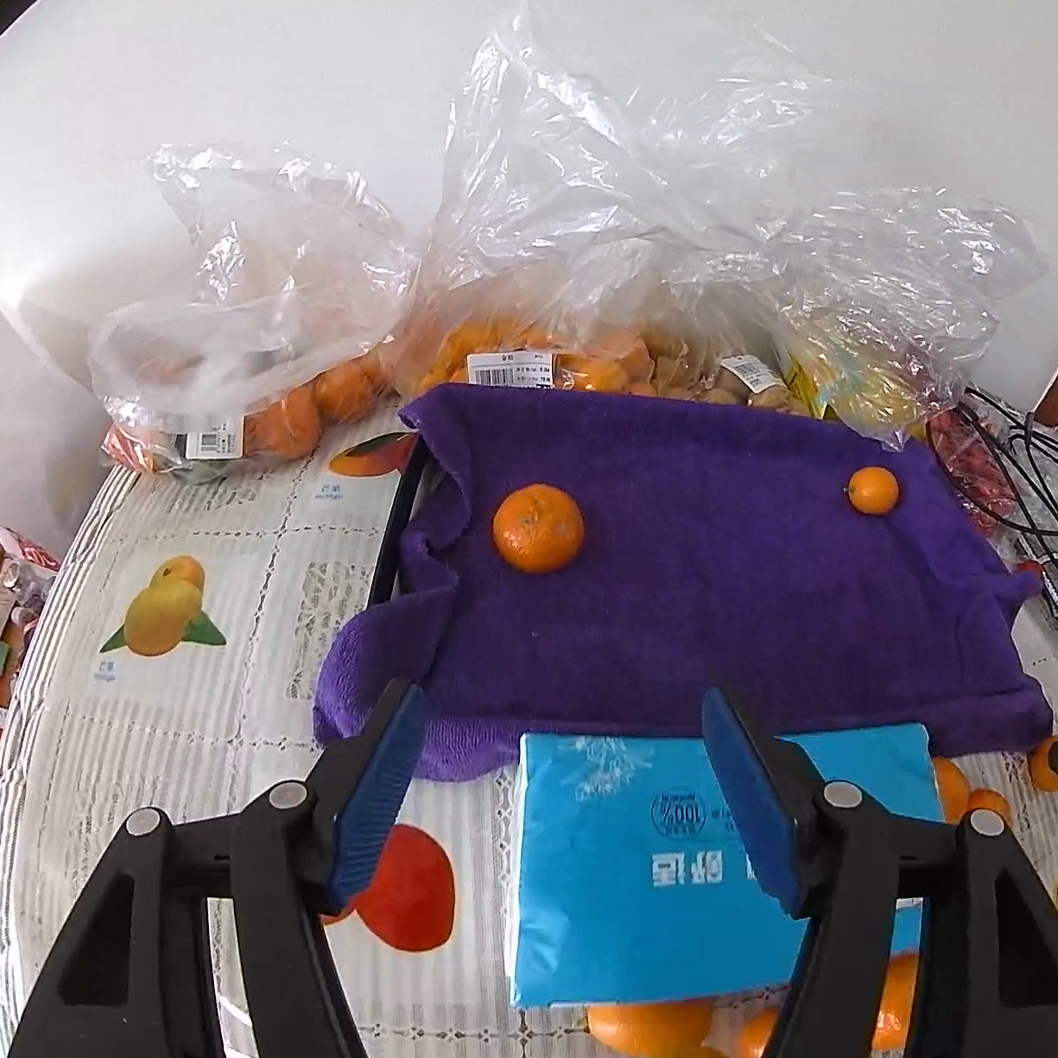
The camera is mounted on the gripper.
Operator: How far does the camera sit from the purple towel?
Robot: 26.8 centimeters
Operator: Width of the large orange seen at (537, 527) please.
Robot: 4.4 centimeters
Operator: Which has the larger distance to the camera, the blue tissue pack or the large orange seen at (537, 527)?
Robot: the large orange
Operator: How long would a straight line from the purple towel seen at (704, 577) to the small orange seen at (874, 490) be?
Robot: 13.8 centimeters
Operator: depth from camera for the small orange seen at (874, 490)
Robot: 29.4 centimeters
